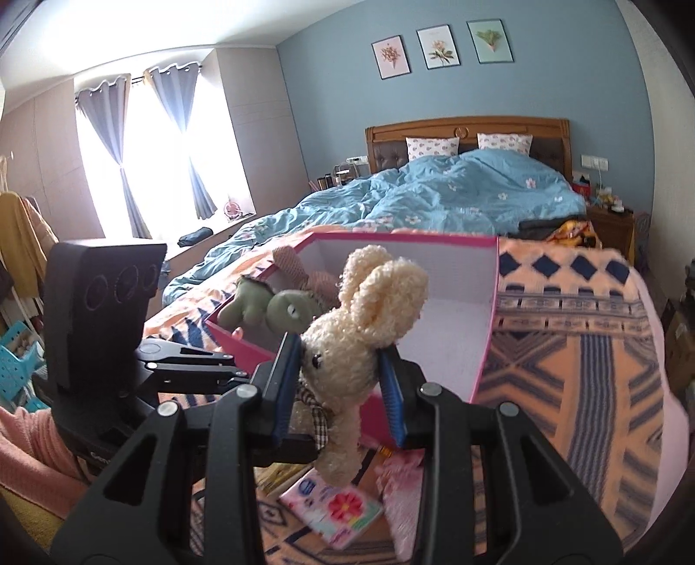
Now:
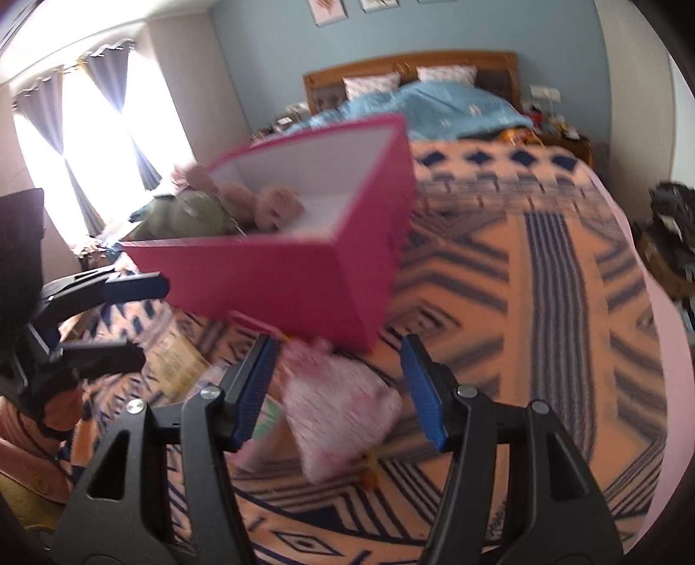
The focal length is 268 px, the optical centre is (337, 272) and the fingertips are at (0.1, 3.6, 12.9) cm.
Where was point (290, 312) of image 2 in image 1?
[387, 428]
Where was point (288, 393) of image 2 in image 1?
[390, 498]
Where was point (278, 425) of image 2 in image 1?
[376, 519]
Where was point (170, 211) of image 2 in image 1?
[269, 305]
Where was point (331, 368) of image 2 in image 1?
[420, 478]
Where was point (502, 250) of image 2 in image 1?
[559, 375]
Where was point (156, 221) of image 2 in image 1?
[251, 310]
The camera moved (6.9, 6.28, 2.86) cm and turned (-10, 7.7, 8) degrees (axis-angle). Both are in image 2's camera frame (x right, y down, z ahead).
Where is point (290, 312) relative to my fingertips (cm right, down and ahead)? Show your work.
In image 1: (387, 428)
Lens distortion: too large to triangulate
Estimated depth ~ 17.0 cm
Right of the camera = (x - centre x) * depth / focal length = (290 - 337) * 17.0 / 268 = -3.0 cm
Down from the camera = (y - centre y) * depth / focal length = (312 - 272) * 17.0 / 268 = 2.5 cm
Offset = (right, down, depth) - fingertips = (-3.0, 2.5, 17.0) - (0.1, 3.6, 12.9) = (-3.1, -1.1, 4.1) cm
If I closed now, would that point be between the fingertips? no
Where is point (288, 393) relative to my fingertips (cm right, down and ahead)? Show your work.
In image 1: (390, 498)
Lens distortion: too large to triangulate
Estimated depth ~ 14.5 cm
Right of the camera ~ -2.9 cm
Down from the camera ~ 7.1 cm
Offset = (right, down, depth) - fingertips = (-2.9, 7.1, 14.5) - (0.1, 3.6, 12.9) = (-3.0, 3.5, 1.6) cm
If I closed now, would that point be between the fingertips? no
